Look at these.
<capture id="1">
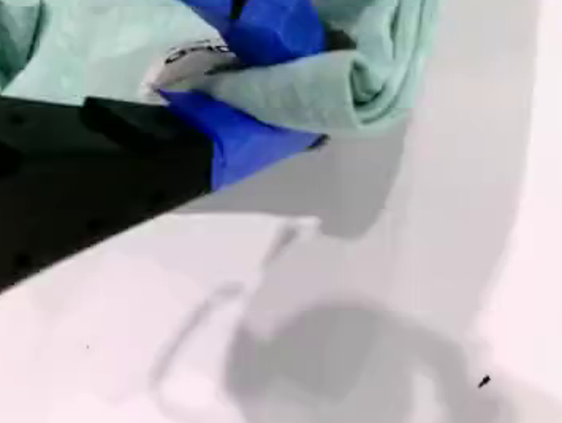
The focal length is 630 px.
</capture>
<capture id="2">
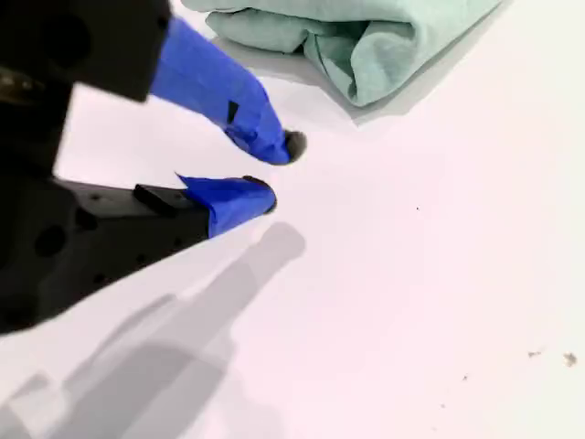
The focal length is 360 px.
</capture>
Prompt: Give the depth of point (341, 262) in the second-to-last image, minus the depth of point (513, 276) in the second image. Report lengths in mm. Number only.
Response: 30

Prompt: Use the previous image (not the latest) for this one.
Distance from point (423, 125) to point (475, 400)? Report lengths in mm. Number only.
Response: 52

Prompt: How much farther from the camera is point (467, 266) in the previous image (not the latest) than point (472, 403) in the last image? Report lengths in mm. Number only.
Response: 23

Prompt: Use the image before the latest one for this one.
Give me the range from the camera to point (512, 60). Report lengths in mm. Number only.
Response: 104

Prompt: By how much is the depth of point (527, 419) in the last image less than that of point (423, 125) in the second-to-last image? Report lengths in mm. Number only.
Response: 35

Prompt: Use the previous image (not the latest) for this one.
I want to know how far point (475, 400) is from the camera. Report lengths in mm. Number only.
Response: 112

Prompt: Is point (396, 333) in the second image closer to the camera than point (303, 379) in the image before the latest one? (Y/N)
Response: Y.

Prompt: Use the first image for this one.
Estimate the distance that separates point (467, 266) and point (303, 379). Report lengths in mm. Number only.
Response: 49

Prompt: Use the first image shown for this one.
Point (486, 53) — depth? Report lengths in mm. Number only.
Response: 108

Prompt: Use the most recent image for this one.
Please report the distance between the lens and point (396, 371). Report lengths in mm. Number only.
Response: 99

